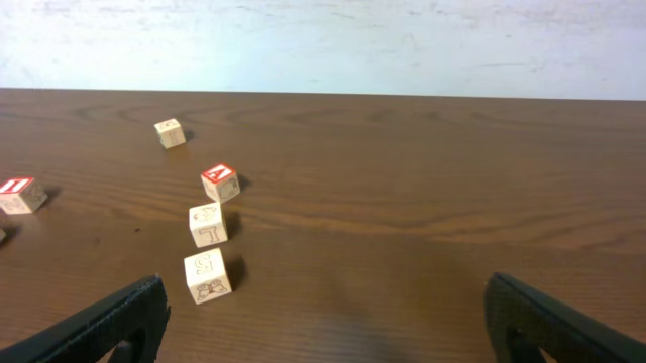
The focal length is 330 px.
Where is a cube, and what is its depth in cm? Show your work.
Position in the image: (207, 280)
Edges: (199, 254), (213, 298)
Size in pixels = sqrt((213 - 199)^2 + (298 - 254)^2) = 46 px
Real size: about 3.9 cm
Depth = focal length * real size / size in pixels = 330 * 3.9 / 46 = 28.0 cm
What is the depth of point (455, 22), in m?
0.536
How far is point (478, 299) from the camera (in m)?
0.269
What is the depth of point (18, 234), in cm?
34.9
